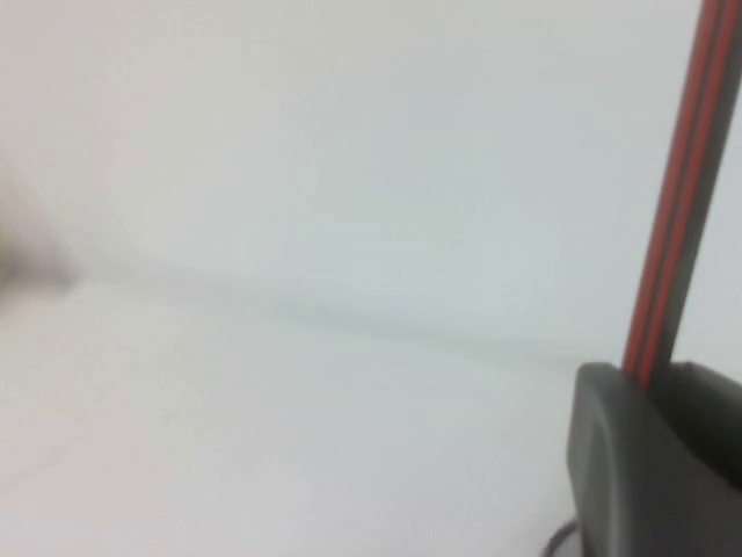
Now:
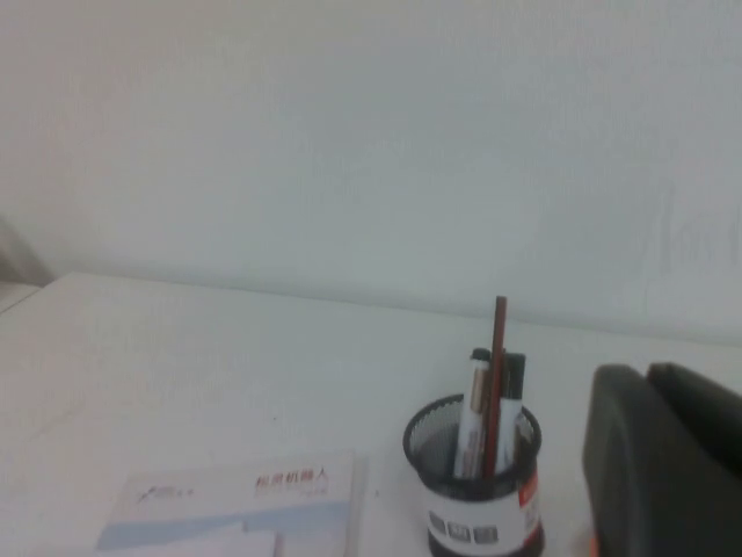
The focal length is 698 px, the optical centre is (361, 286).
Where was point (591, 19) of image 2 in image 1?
out of view
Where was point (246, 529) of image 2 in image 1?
out of view
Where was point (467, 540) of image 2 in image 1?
out of view
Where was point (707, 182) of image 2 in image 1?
out of view
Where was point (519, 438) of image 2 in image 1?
out of view
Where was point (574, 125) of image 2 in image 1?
out of view
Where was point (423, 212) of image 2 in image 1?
[538, 216]
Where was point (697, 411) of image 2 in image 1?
on the gripper
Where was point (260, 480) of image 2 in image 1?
out of view
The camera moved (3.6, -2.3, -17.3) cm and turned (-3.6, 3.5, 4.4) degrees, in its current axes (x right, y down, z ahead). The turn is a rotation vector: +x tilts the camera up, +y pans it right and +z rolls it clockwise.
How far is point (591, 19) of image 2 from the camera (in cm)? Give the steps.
Match in image 1: out of view, so can't triangulate
Depth ≈ 56.6 cm
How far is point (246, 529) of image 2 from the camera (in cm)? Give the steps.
Match in image 1: out of view, so can't triangulate
Depth ≈ 56.2 cm
